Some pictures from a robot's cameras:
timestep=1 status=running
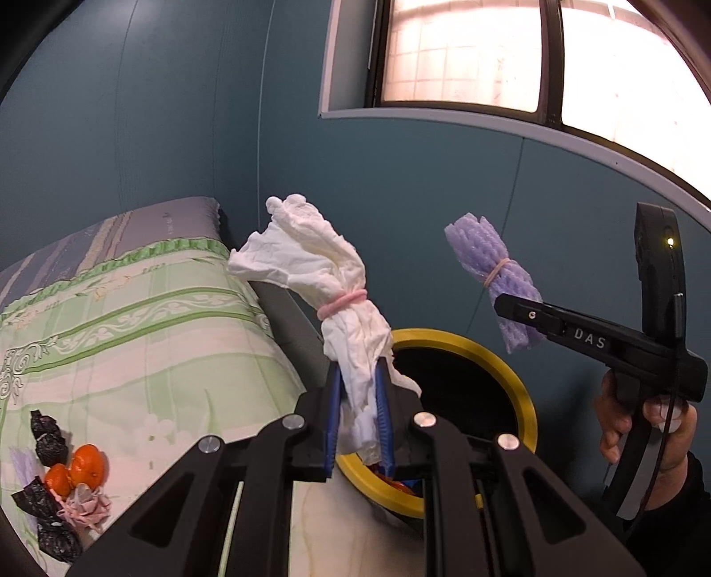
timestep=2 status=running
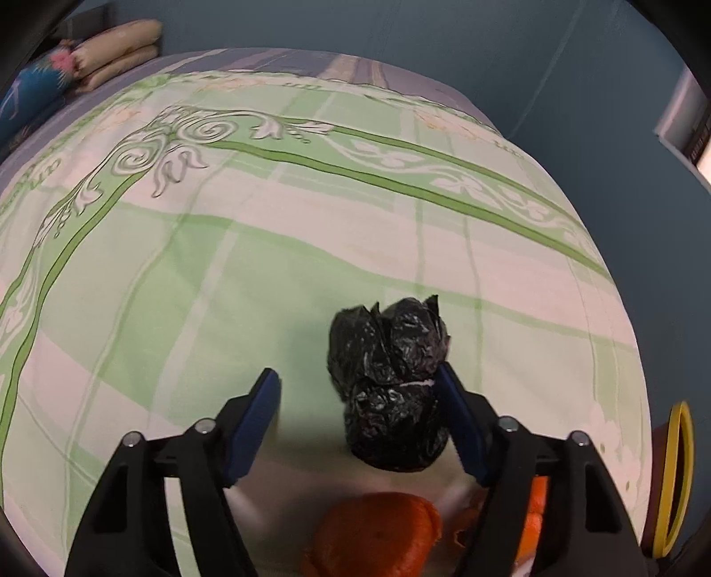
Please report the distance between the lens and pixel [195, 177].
17.6 cm

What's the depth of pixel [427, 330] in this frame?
10.6 cm

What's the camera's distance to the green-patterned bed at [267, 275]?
14.6 cm

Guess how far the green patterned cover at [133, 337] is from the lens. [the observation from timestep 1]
34.4 cm

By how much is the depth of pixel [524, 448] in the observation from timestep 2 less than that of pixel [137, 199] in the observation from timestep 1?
101.9 cm

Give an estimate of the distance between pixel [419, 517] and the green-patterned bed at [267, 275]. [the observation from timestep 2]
14.1 cm

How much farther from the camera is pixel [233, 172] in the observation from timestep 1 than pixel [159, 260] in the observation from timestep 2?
120.9 cm

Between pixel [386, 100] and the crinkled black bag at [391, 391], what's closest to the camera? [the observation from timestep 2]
the crinkled black bag at [391, 391]

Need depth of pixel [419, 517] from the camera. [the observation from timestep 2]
8.1 cm

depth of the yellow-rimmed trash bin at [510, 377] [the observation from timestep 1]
33.2 cm

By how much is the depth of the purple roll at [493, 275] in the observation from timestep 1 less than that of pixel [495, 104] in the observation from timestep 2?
78.9 cm

